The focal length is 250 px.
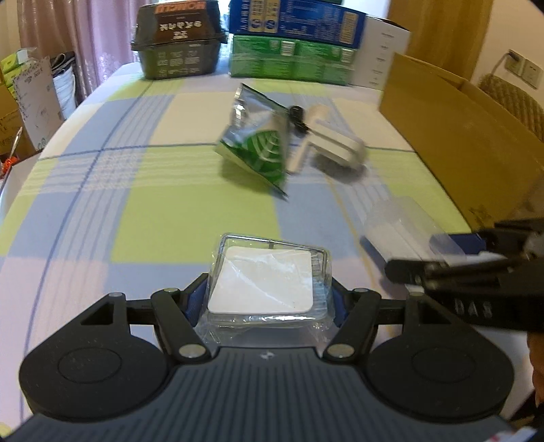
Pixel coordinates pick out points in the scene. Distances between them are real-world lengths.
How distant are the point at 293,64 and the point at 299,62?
0.013 meters

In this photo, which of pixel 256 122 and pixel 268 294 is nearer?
pixel 268 294

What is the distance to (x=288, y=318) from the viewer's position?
4.56 inches

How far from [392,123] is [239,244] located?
1.269 feet

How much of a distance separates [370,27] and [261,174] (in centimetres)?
46.7

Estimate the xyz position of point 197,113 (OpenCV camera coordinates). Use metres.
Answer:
(-0.106, -0.158, 0.352)

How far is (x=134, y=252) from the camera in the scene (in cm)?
19.0

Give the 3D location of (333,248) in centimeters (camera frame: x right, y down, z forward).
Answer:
(5.7, 2.6, 21.4)

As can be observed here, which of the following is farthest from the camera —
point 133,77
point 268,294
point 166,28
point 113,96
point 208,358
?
point 133,77

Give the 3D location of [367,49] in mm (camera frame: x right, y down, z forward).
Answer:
(223, -377, 444)

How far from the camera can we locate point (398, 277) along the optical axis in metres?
0.164

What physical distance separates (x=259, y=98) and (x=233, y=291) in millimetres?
266

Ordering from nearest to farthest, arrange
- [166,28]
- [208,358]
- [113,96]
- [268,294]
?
1. [208,358]
2. [268,294]
3. [166,28]
4. [113,96]

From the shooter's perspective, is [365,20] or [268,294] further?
[365,20]

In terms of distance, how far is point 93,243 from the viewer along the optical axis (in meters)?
0.189

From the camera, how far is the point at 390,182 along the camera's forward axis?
0.286 m

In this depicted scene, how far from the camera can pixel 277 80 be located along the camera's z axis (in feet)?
1.542

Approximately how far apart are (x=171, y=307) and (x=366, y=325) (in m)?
0.067

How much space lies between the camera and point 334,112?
39.6 centimetres

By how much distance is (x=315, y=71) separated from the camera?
0.468 m

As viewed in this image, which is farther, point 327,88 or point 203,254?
point 327,88

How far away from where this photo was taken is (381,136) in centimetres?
36.3

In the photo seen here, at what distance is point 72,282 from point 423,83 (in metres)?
0.493
